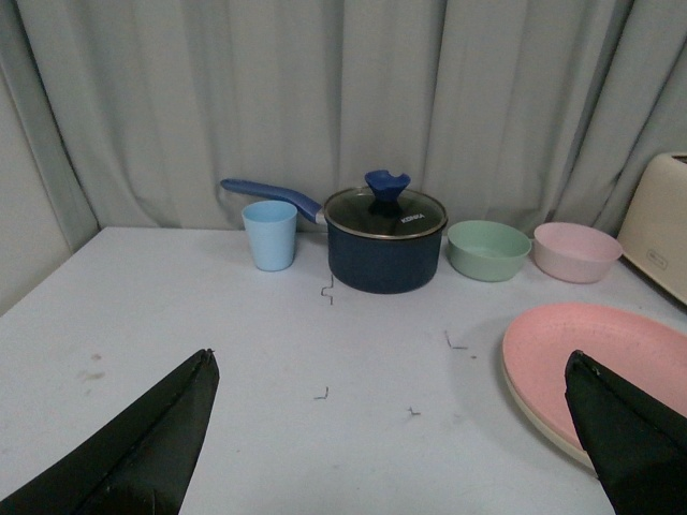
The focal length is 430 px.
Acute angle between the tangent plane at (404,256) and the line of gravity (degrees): 6
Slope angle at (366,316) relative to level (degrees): 0
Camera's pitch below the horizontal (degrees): 31
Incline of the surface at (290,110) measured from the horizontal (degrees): 83
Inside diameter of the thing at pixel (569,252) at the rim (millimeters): 109
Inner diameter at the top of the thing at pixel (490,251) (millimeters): 108
